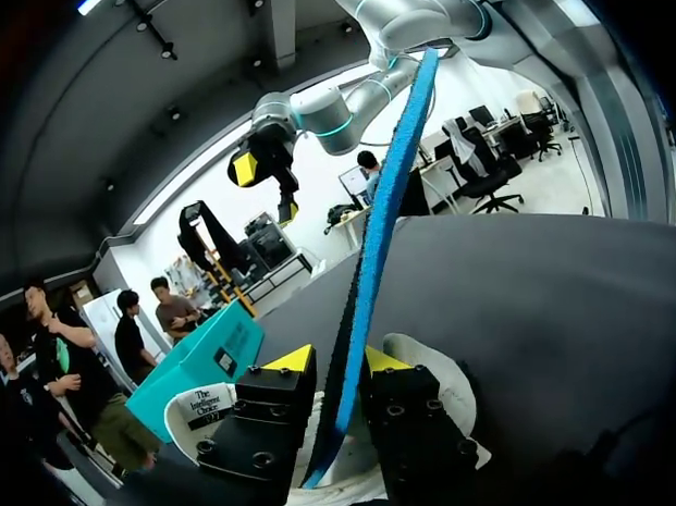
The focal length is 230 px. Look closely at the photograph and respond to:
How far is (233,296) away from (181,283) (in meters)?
1.156

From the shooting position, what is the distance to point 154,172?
2292 millimetres

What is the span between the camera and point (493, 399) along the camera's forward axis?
13.1 centimetres

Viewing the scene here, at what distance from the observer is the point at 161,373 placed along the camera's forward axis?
1.461ft

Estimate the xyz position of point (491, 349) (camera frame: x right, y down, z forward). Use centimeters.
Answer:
(15.6, 9.7, 18.0)

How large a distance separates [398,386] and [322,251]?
9.995 feet

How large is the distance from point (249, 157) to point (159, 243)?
3.663 metres

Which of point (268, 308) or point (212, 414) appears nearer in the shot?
point (212, 414)

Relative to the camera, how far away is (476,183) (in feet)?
6.399

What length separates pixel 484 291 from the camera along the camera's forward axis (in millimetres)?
263

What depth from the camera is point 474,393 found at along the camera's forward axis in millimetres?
151

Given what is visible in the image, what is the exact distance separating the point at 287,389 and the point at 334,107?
1.625ft

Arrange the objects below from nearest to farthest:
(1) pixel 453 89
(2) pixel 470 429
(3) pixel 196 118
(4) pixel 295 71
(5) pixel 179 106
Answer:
(2) pixel 470 429 < (5) pixel 179 106 < (3) pixel 196 118 < (4) pixel 295 71 < (1) pixel 453 89

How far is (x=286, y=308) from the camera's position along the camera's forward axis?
2.505 ft

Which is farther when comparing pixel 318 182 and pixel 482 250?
pixel 318 182

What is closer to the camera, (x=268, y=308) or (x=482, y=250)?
(x=482, y=250)

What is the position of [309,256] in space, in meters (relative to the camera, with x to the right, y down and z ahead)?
(-0.382, 0.044, 3.093)

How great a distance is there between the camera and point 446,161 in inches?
106.94

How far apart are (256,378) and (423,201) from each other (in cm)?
219.9

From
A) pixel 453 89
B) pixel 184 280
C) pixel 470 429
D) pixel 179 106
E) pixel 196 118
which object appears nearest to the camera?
pixel 470 429

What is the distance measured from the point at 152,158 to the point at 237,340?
10.851 feet

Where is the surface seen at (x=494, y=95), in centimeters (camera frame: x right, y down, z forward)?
(328.7, -335.8, 311.7)

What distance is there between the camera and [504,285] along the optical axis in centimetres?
24.2
